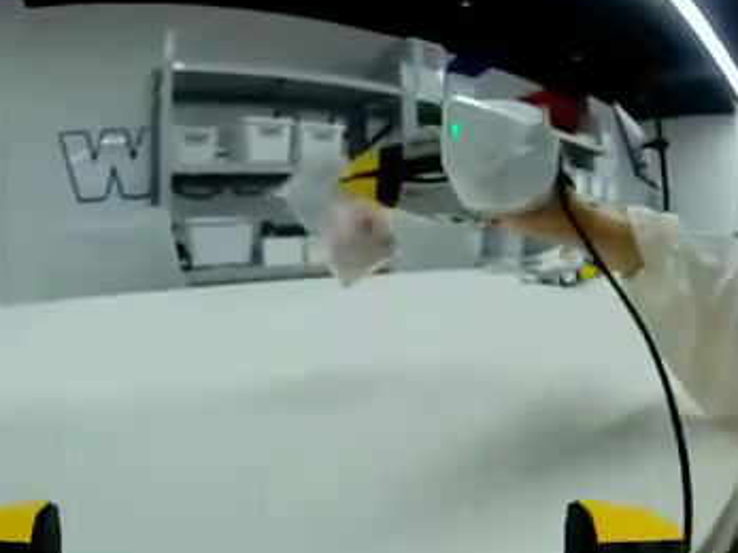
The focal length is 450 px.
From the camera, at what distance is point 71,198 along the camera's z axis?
228.9 centimetres

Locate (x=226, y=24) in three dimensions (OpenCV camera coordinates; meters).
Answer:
(-0.957, -1.835, 2.772)

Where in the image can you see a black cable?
[666, 386]

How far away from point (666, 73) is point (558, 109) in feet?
4.75

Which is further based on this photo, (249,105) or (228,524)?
(249,105)

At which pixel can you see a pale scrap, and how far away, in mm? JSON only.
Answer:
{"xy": [343, 222], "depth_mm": 406}

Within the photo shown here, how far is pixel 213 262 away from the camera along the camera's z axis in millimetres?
2476

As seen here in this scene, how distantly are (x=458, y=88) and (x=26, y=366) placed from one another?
3.44 meters

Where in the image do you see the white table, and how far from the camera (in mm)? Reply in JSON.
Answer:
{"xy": [262, 483], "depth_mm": 228}

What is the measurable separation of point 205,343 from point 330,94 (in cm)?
253.9

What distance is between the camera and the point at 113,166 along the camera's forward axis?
243.8 centimetres

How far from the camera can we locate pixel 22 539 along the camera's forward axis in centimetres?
6.2

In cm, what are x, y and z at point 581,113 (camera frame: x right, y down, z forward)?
(257.4, -195.5, 473.9)

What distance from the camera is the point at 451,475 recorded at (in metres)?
0.24

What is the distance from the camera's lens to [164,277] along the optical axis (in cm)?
144.3

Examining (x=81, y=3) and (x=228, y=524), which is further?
(x=81, y=3)

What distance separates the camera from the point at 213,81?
7.533 ft

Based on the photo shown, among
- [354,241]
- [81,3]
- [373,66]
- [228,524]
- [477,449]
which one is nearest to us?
[228,524]

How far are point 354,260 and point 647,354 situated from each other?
0.38 meters

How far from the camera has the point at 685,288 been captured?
28.3 centimetres
